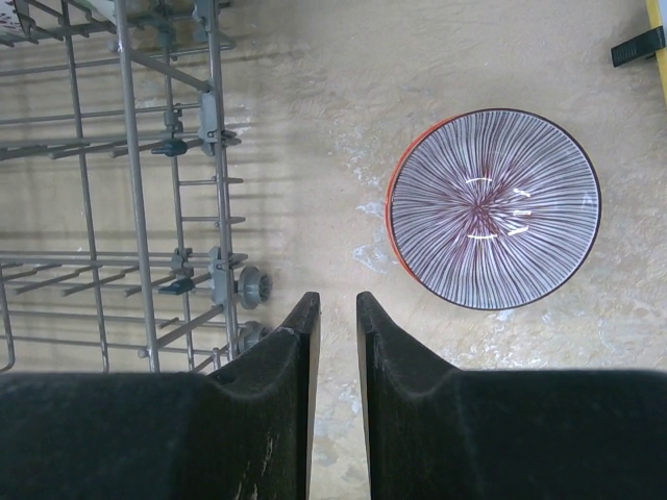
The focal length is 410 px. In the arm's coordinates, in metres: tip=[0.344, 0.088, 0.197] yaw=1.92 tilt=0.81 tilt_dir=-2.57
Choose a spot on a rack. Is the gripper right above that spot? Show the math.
Rack: pixel (216, 273)
Spot straight below the gripper: (392, 251)
Offset right in the image ~ -0.111 m
Offset up in the image ~ -0.009 m
Image right, in the arm's axes = (cos(yaw), sin(yaw)) = (cos(1.92), sin(1.92)) = (-0.342, 0.940)
Image up, in the arm's axes = (-sin(yaw), cos(yaw)) = (-0.940, -0.342)
Move = offset right * image right + offset up * image up = -0.111 * (-0.342, 0.940) + (-0.009) * (-0.940, -0.342) = (0.046, -0.101) m
Goal = tip + move = (0.344, 0.088) + (0.046, -0.101) = (0.390, -0.013) m
Distance to move = sqrt(0.046**2 + (-0.101)**2) = 0.111 m
Lined up (within 0.02 m)? 0.111 >= 0.02, so no
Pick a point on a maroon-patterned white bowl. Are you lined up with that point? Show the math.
Maroon-patterned white bowl: pixel (494, 203)
Spot straight below the gripper: (392, 251)
Offset right in the image ~ 0.071 m
Offset up in the image ~ 0.037 m
Image right, in the arm's axes = (cos(yaw), sin(yaw)) = (cos(1.92), sin(1.92)) = (-0.342, 0.940)
Image up, in the arm's axes = (-sin(yaw), cos(yaw)) = (-0.940, -0.342)
Move = offset right * image right + offset up * image up = 0.071 * (-0.342, 0.940) + 0.037 * (-0.940, -0.342) = (-0.059, 0.054) m
Goal = tip + move = (0.344, 0.088) + (-0.059, 0.054) = (0.285, 0.142) m
Distance to move = sqrt((-0.059)**2 + 0.054**2) = 0.080 m
Lined up (within 0.02 m)? 0.080 >= 0.02, so no
